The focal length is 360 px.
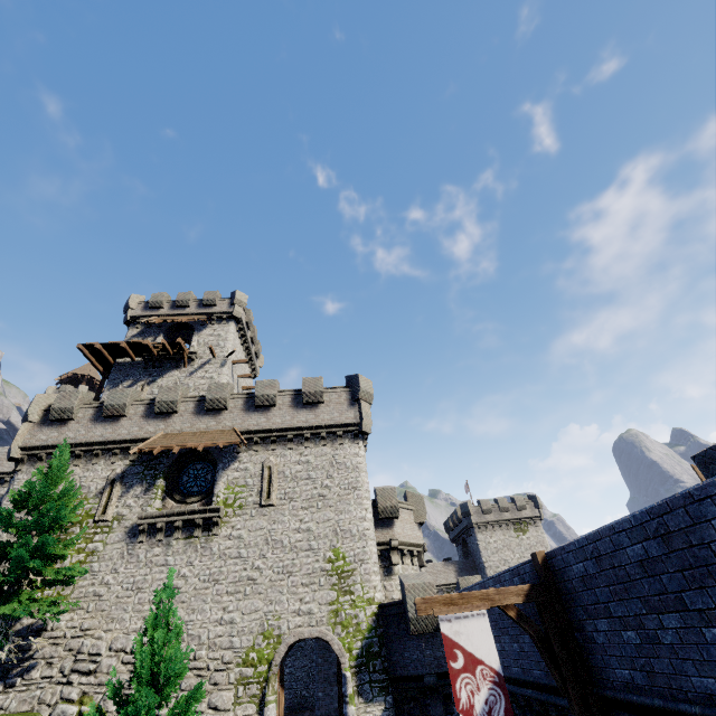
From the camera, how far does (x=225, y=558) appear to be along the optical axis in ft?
58.3

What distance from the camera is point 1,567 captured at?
676 inches

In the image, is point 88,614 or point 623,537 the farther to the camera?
point 88,614

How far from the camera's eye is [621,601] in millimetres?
6547

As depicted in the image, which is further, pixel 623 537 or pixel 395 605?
pixel 395 605

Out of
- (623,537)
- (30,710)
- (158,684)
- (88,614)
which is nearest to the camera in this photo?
(623,537)

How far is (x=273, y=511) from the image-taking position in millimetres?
19219

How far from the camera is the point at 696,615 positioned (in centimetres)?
519

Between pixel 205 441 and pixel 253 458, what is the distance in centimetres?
287

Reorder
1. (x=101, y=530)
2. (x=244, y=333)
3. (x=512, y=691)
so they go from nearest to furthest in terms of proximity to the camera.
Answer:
(x=512, y=691) < (x=101, y=530) < (x=244, y=333)

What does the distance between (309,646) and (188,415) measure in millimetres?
22715

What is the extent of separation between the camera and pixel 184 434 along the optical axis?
2117 centimetres

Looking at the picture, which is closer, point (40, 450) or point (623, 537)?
point (623, 537)

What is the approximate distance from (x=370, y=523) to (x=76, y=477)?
54.3 ft

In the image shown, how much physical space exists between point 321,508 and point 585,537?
47.4 ft

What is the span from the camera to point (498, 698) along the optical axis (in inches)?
278

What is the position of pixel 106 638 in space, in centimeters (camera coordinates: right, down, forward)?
(-1086, 1212, 1548)

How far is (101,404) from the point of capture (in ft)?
73.6

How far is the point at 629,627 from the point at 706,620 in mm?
1755

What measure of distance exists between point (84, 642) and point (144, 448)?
27.9ft

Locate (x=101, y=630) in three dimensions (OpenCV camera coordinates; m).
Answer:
(-11.38, 12.07, 15.87)

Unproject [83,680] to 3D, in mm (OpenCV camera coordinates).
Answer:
(-10986, 12911, 14320)

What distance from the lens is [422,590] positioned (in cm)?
1572
